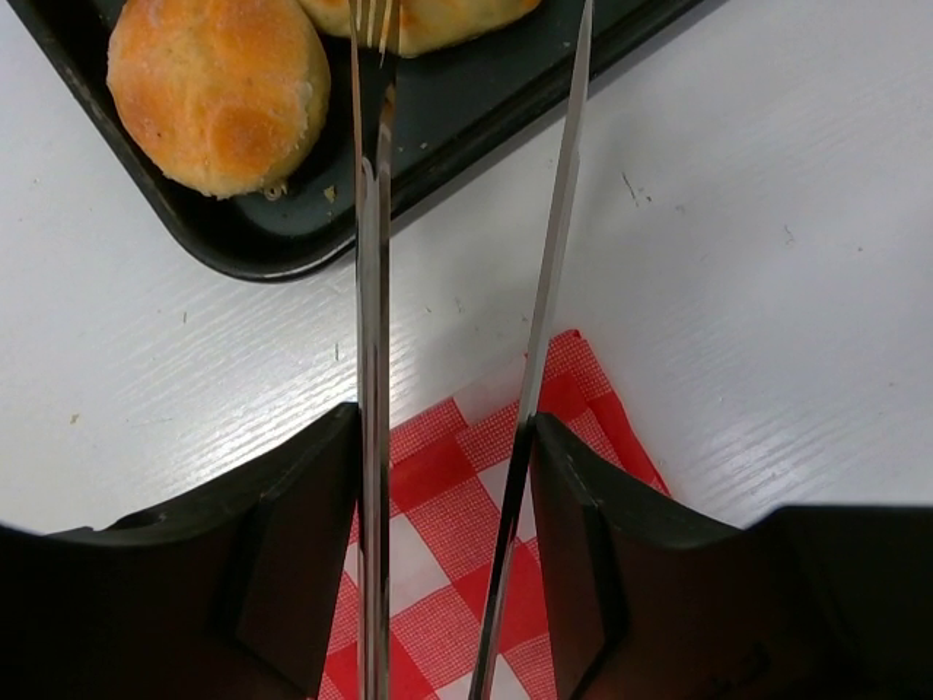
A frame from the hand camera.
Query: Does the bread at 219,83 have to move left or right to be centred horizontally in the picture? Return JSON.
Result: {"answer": "right"}
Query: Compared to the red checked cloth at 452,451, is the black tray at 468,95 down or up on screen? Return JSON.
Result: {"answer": "up"}
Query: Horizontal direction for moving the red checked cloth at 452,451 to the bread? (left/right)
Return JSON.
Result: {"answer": "left"}
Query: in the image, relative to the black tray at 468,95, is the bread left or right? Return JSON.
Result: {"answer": "left"}
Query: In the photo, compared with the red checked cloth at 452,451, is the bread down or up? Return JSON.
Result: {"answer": "up"}
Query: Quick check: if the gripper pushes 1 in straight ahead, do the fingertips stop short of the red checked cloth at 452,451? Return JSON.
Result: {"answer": false}
